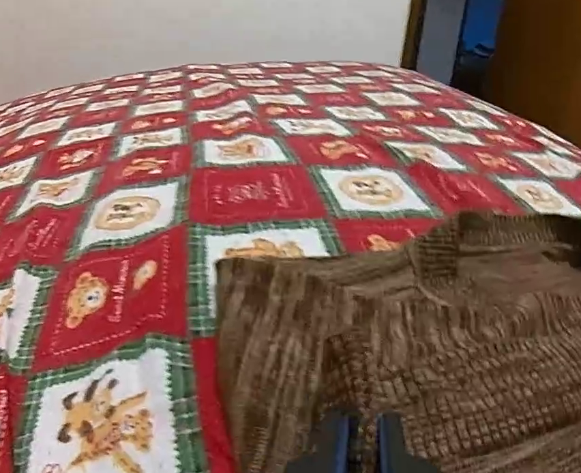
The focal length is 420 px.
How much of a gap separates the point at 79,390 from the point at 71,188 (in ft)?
0.88

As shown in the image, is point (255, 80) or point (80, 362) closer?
point (80, 362)

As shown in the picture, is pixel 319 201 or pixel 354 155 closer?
pixel 319 201

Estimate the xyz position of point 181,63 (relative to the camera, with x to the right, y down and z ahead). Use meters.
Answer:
(-0.521, -0.810, 1.790)

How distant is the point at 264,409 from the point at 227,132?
0.38 meters

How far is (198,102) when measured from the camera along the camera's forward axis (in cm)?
66.1

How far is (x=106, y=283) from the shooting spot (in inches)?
9.63

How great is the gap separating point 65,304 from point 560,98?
256.5cm

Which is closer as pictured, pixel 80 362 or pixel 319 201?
pixel 80 362

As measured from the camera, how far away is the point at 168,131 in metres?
0.51

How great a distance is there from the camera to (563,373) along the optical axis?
0.16 metres

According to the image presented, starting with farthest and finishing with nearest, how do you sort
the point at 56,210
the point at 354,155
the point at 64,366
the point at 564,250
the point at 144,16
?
the point at 144,16 → the point at 354,155 → the point at 56,210 → the point at 564,250 → the point at 64,366

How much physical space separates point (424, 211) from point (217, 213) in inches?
6.25

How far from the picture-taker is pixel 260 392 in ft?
0.53

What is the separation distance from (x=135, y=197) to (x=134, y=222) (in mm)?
44

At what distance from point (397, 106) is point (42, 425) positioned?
666mm

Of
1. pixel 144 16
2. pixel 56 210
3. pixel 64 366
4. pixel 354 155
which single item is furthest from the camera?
pixel 144 16

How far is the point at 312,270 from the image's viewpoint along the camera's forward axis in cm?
23.0

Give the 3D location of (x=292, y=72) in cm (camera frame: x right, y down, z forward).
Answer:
(-0.9, -41.2, 99.9)

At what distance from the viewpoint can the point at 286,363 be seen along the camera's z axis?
6.90 inches

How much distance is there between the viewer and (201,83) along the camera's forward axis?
2.681ft

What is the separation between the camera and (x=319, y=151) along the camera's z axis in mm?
429

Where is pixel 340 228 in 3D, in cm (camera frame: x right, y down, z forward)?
(3.4, -0.6, 29.2)
